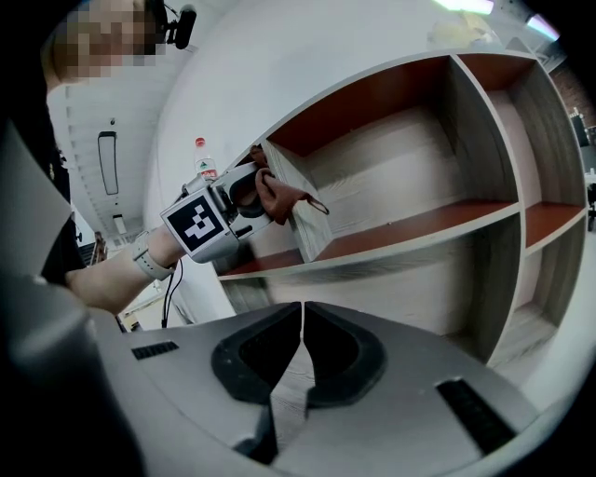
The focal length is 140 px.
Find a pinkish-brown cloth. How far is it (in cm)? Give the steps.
Pixel: (277, 196)
Edge pixels: (275, 221), (295, 188)
Apparent span = sqrt((295 - 275)**2 + (221 - 188)**2) = 39 px
Real span ~ 5.0 cm
Depth = focal length * real span / apparent span = 140 * 5.0 / 39 = 17.9 cm
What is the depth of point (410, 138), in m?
0.196
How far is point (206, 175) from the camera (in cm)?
35.1
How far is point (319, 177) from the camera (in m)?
0.302
